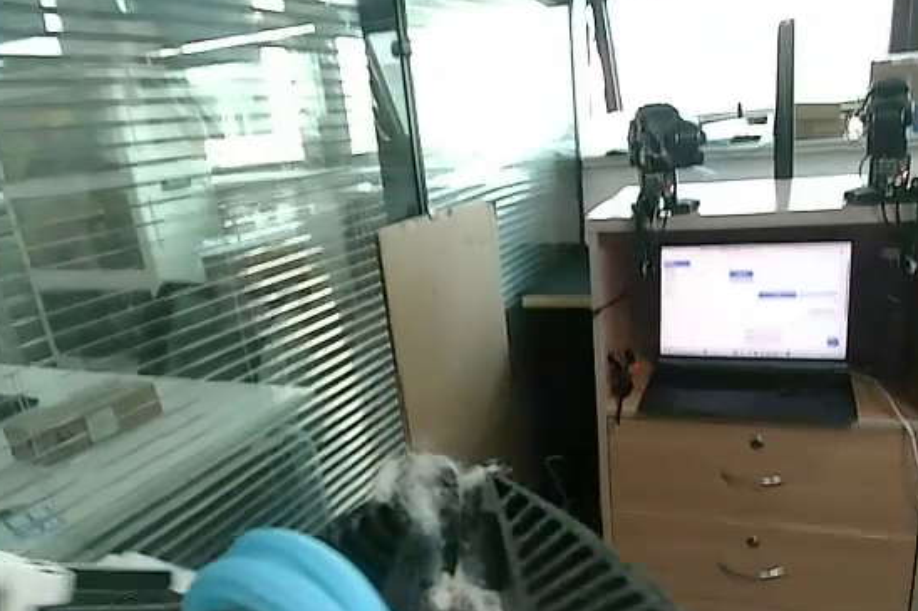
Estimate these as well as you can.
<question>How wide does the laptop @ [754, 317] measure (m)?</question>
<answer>0.330 m.</answer>
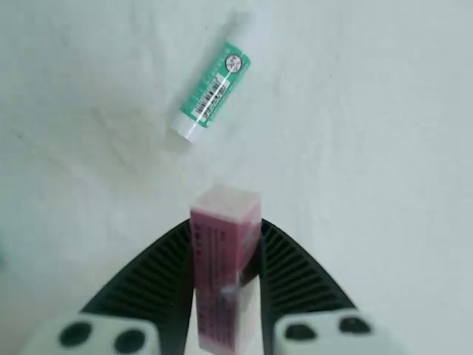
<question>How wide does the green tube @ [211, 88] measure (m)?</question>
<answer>0.020 m.</answer>
